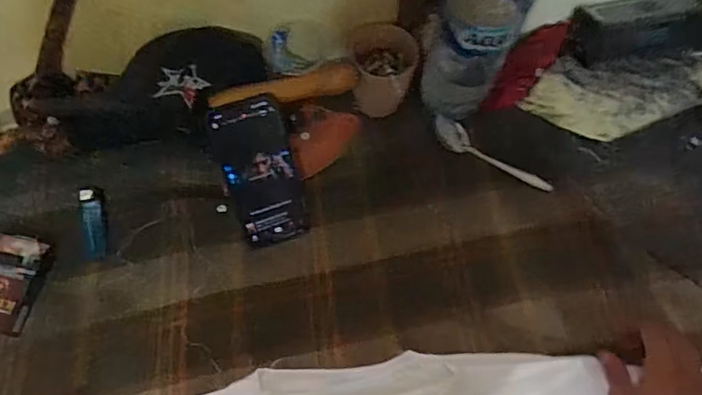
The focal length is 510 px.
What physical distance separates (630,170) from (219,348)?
21.83 inches

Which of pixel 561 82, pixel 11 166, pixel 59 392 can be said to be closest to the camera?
pixel 59 392

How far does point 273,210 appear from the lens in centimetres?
58.8

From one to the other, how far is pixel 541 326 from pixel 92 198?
0.532m

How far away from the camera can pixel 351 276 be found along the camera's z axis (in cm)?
58.6

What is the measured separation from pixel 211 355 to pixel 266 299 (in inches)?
3.18

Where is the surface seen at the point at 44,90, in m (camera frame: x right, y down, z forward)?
(-0.333, -0.117, 0.548)

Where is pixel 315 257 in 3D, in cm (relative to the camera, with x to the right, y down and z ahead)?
(-4.2, 7.0, 58.6)

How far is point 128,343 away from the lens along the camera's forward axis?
53.4cm

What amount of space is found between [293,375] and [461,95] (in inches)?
15.29

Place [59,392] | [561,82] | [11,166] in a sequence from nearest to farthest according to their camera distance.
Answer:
[59,392], [11,166], [561,82]

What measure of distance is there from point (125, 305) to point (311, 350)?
8.22 inches

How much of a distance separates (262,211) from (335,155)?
11.7 centimetres

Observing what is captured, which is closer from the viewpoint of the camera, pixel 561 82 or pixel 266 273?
pixel 266 273

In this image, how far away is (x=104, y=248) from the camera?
1.881 feet

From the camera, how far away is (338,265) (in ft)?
1.928

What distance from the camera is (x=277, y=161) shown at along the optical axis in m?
0.564

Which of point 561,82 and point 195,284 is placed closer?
point 195,284

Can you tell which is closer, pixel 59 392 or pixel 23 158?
pixel 59 392

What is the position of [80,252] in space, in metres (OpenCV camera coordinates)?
(-0.302, 0.062, 0.564)

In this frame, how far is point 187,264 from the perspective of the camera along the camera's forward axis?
577 millimetres

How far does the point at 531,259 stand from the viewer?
0.595m

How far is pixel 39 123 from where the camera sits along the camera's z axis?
563 mm
